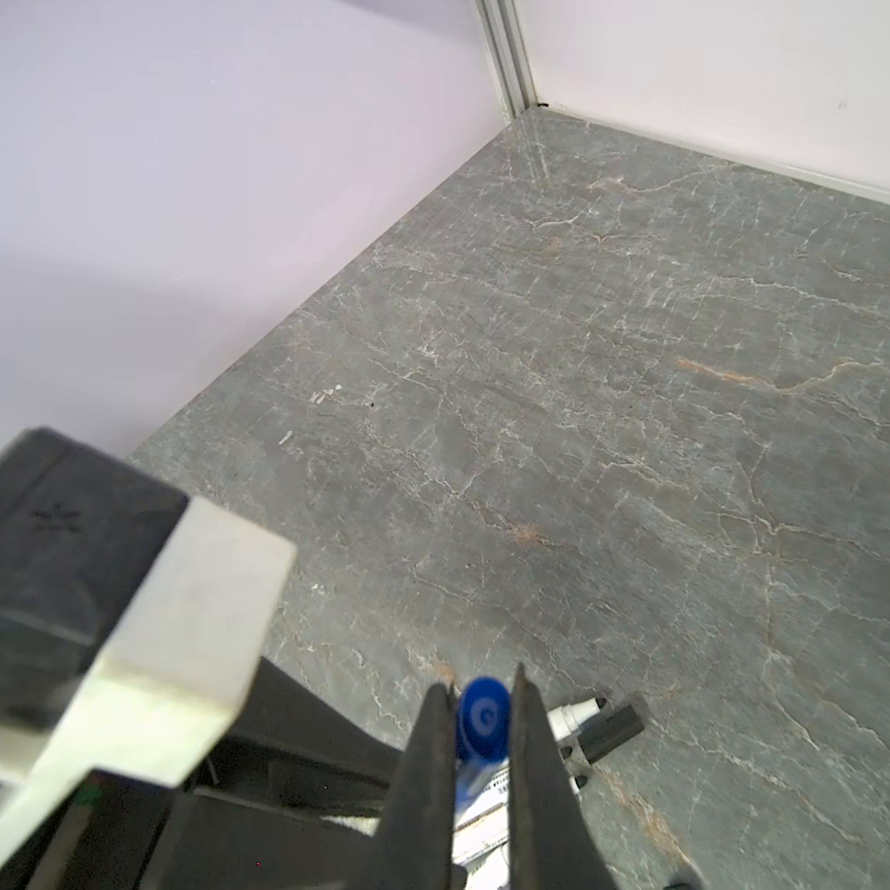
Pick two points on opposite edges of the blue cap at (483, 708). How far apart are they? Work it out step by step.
Physical span ≈ 1.4 cm
Opposite edges: (481, 760), (485, 676)
Apparent span = √((485 − 481)² + (760 − 676)²) = 84 px
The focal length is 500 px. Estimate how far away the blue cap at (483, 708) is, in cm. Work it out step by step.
Depth = focal length × physical span / apparent span = 500 × 1.4 / 84 = 8.3 cm
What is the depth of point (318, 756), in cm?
13.2
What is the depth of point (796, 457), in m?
0.31
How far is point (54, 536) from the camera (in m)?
0.07
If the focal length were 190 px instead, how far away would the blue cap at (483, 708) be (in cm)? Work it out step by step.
Depth = focal length × physical span / apparent span = 190 × 1.4 / 84 = 3.2 cm
